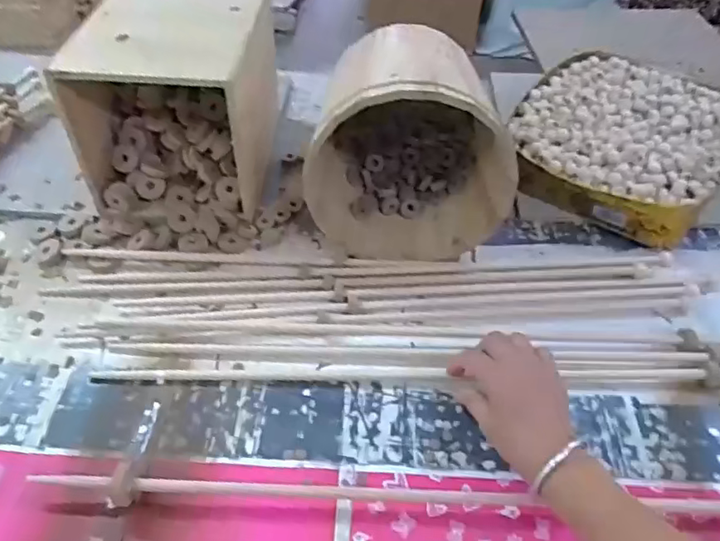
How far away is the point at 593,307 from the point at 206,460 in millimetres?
455

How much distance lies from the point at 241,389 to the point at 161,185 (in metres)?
0.301

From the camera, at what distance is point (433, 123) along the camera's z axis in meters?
0.751

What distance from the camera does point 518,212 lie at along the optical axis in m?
0.735

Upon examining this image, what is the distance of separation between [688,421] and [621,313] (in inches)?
5.45

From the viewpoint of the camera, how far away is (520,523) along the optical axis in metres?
0.475

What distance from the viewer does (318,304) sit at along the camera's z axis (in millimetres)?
617

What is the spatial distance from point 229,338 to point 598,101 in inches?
24.88

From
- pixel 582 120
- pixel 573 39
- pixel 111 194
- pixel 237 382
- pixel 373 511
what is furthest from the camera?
pixel 573 39

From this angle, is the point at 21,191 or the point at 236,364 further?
the point at 21,191

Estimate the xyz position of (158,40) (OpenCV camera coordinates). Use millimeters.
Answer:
(-228, -261, 625)

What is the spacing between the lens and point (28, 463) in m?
0.494

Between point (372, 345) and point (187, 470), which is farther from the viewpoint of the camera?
point (372, 345)

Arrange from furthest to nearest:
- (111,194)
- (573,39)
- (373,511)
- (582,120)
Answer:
(573,39) > (582,120) > (111,194) > (373,511)

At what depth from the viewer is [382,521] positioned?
473 millimetres

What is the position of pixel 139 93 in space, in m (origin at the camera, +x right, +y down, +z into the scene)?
(-0.284, -0.228, 0.712)

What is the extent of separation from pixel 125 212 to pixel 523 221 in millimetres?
514

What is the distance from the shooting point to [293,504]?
482mm

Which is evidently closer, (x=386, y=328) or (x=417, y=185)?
(x=386, y=328)

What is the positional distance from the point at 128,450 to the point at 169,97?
1.414 feet

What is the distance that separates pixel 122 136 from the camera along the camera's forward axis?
69.7cm

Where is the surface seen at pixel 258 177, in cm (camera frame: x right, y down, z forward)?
(-13.5, -12.3, 73.4)

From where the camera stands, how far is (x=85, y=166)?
65.0cm
